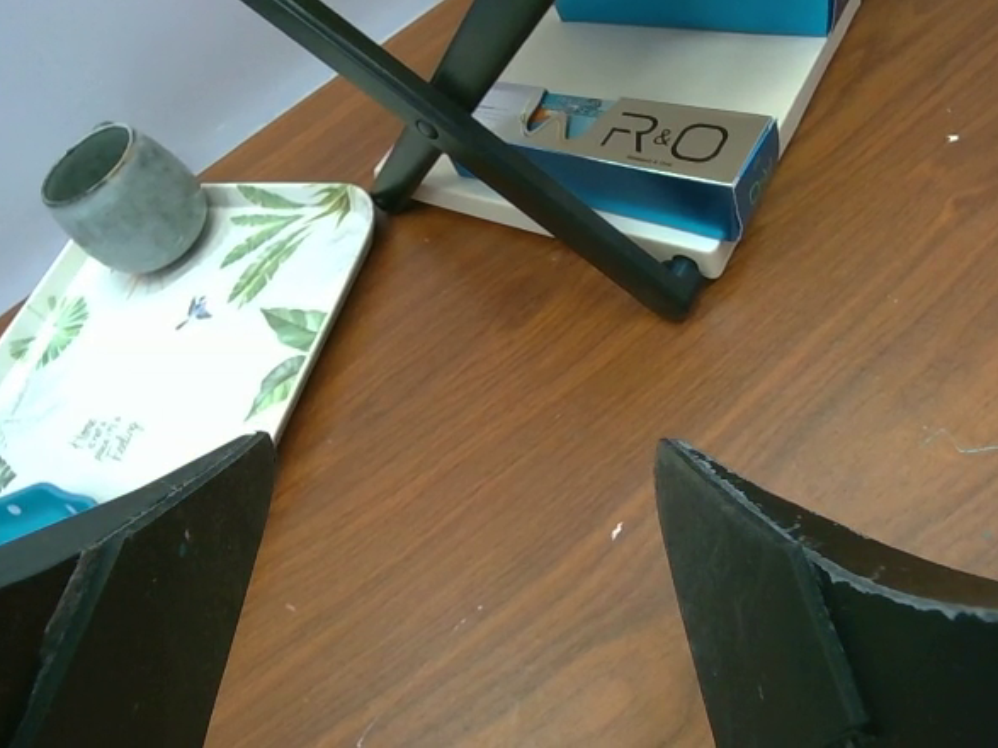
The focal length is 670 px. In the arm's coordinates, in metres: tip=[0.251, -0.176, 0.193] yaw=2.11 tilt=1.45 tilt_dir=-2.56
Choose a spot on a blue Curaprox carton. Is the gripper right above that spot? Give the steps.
Blue Curaprox carton: at (686, 169)
Going straight down, the gripper lands at: (618, 617)
Error right in the image ≈ 0.066 m
Error up in the image ≈ 0.179 m
Image right, in the arm's axes = (cos(yaw), sin(yaw)) = (cos(2.11), sin(2.11)) = (-0.513, 0.858)
Image up, in the arm's axes = (-sin(yaw), cos(yaw)) = (-0.858, -0.513)
Move = error right × image right + error up × image up = 0.066 × (-0.513, 0.858) + 0.179 × (-0.858, -0.513) = (-0.187, -0.035) m
Goal = tip + move = (0.251, -0.176) + (-0.187, -0.035) = (0.064, -0.211) m
Length of the move = √((-0.187)² + (-0.035)²) = 0.190 m
Lined up (within 0.02 m)? 0.190 ≥ 0.02, so no
